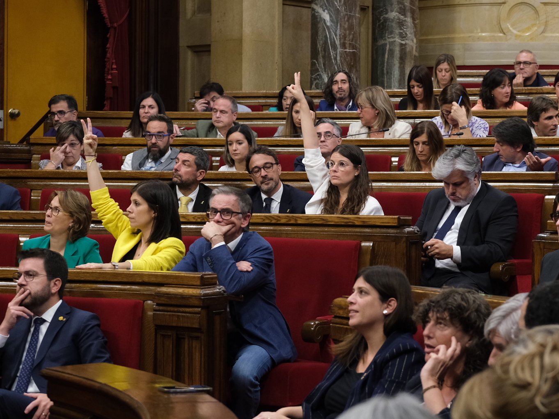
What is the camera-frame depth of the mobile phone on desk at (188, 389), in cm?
434.0
